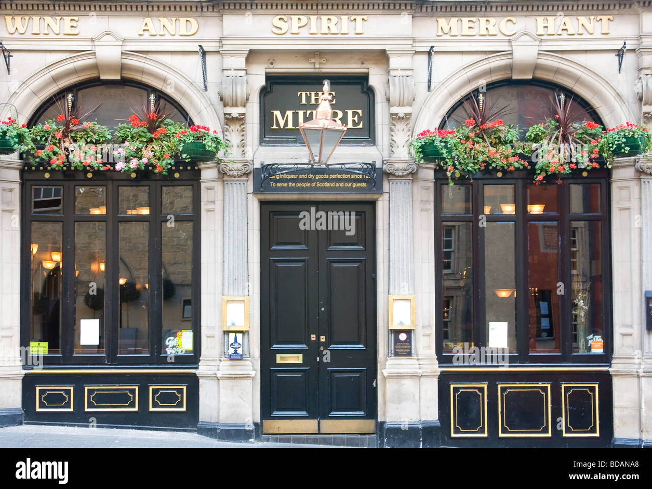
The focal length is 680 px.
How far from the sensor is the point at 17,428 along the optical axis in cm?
1007

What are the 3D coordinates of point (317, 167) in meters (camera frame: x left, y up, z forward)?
(0.13, 1.17, 10.28)

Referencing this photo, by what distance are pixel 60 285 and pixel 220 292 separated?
2.52 meters

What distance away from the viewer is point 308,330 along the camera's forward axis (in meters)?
10.4

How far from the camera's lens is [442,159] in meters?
9.91

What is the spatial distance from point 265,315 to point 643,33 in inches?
282

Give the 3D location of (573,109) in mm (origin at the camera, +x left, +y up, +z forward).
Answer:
(-3892, 2126, 10731)

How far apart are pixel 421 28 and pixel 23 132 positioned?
241 inches

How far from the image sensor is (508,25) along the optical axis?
10.5 metres

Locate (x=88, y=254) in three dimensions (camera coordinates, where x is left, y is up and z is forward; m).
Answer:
(3.68, -0.16, 10.58)

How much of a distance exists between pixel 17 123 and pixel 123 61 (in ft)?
5.95

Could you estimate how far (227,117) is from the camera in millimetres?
10311

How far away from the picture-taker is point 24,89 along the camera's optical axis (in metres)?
10.4

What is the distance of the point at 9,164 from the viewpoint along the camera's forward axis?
10.3m

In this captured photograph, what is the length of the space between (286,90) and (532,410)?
20.5 ft

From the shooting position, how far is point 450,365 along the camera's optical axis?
410 inches

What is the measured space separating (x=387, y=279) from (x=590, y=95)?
14.1 feet

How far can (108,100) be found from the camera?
10.7 meters
